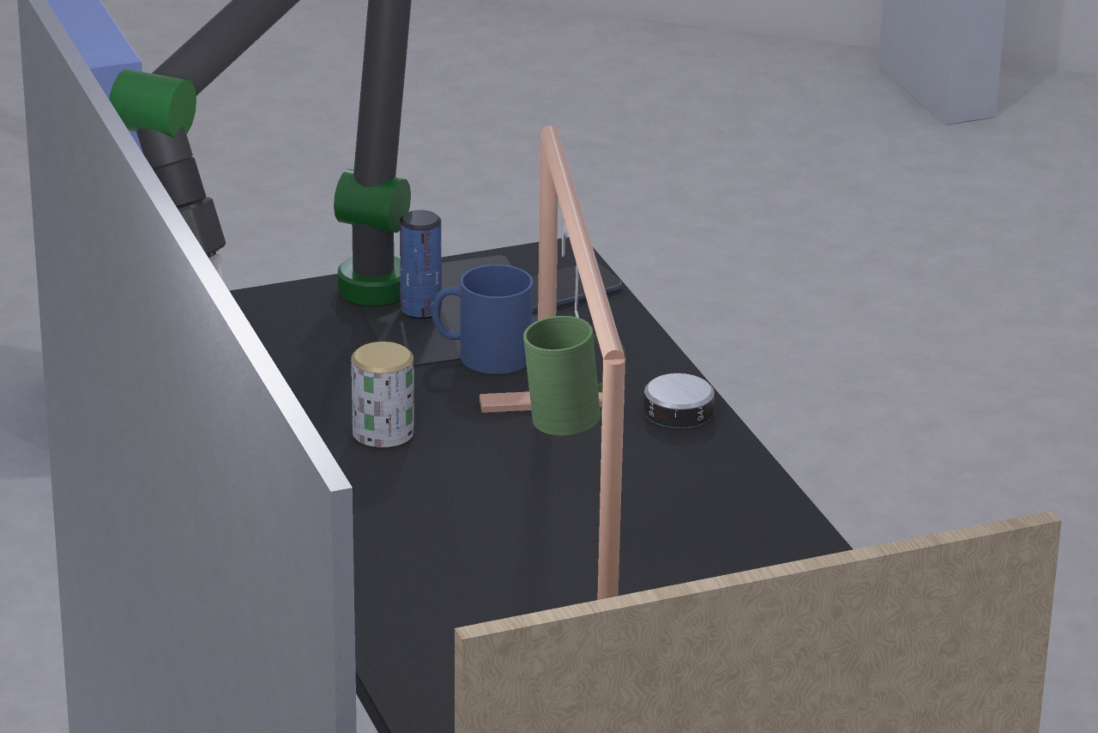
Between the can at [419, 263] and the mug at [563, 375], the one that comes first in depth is the mug.
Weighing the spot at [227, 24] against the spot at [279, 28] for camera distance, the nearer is the spot at [227, 24].
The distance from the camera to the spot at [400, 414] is 3.82 metres.
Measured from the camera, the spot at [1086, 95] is 6.88 metres away.
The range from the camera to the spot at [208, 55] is 3.74 metres.
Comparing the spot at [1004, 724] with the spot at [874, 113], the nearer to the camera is the spot at [1004, 724].
